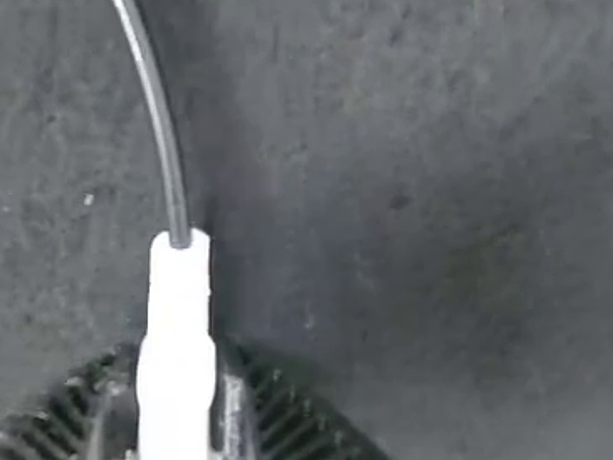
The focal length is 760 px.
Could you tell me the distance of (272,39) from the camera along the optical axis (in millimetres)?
95

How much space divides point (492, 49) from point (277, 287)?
4.3 centimetres

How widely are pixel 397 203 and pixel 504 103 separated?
1.9 centimetres

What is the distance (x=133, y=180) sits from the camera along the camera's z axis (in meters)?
0.103

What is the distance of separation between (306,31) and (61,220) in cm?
4.3

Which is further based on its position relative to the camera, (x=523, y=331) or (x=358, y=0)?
(x=523, y=331)

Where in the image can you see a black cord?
[140,59]

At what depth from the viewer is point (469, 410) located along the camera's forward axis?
12.7cm

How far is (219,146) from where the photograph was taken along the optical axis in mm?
101

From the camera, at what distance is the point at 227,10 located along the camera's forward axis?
0.093m

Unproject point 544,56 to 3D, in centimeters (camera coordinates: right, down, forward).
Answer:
(2.9, -2.1, 9.8)

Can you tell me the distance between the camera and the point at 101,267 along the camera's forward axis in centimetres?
11.0

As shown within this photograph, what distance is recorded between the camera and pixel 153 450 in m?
0.110

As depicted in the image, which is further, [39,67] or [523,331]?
[523,331]

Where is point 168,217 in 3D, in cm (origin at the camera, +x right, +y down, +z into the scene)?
(-1.9, -0.2, 10.2)

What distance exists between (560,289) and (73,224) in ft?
0.233

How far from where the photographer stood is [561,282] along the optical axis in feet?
0.379
